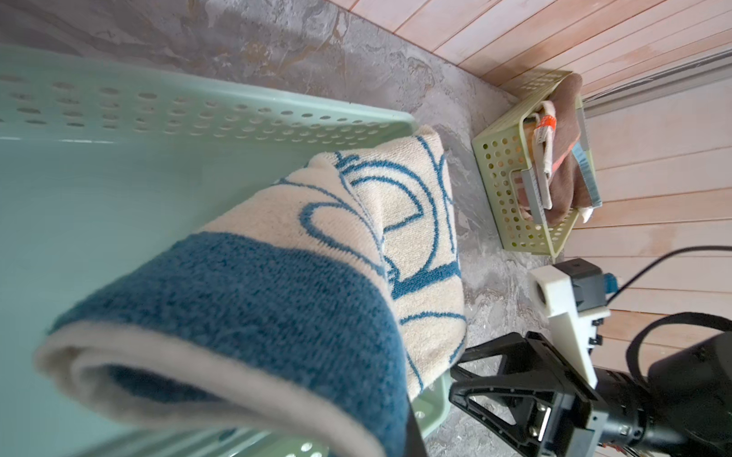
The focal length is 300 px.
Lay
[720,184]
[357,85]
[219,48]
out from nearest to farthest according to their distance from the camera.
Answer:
[219,48], [357,85], [720,184]

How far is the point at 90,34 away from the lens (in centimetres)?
19.9

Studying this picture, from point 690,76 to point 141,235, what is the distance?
2.877 ft

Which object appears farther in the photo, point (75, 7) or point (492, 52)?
point (492, 52)

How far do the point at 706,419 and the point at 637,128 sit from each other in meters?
0.65

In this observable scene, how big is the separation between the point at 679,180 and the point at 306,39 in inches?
29.91

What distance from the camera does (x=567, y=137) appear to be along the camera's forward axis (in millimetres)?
421

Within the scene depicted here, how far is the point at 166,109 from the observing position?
0.584 feet

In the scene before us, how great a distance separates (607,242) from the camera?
686 millimetres

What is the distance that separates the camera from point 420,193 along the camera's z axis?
0.693ft

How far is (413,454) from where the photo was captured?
0.215ft

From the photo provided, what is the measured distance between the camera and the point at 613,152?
664 millimetres

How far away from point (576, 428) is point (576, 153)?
43.8cm

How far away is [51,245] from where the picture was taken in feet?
0.59

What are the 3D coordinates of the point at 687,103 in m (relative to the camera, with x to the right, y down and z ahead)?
(0.637, -0.232, 0.566)

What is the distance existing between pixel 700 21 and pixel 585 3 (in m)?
0.23

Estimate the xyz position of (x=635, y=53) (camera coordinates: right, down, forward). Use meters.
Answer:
(0.464, -0.281, 0.498)

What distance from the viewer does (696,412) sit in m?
0.19

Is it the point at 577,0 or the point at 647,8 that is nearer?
the point at 577,0

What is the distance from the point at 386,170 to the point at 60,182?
18.7 centimetres

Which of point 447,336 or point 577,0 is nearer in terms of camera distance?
point 447,336

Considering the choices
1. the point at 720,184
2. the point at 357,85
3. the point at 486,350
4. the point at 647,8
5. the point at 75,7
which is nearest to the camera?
the point at 75,7

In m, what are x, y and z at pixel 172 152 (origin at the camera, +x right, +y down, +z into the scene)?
(-0.133, -0.049, 0.219)
